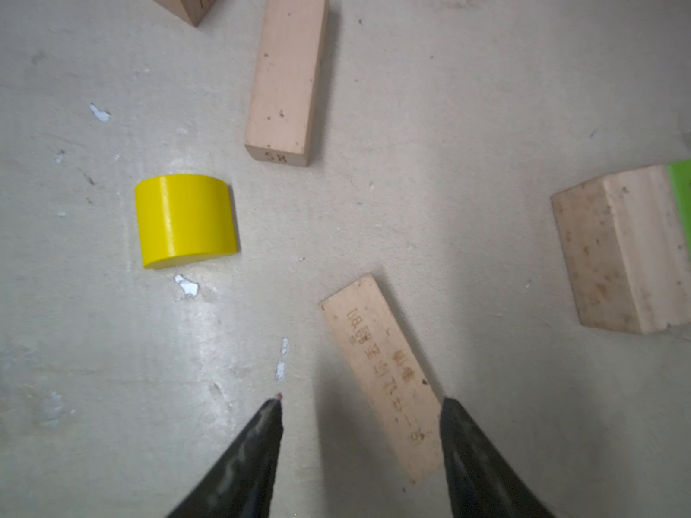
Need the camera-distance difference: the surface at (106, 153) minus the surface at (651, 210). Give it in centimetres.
approximately 2.5 cm
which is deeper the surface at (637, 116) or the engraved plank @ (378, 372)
the surface at (637, 116)
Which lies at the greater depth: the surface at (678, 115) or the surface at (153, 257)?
the surface at (678, 115)
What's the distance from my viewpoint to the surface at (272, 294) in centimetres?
approximately 12.9 cm
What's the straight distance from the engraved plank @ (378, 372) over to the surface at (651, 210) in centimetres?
approximately 12.2 cm
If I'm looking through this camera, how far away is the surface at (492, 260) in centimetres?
approximately 13.4 cm
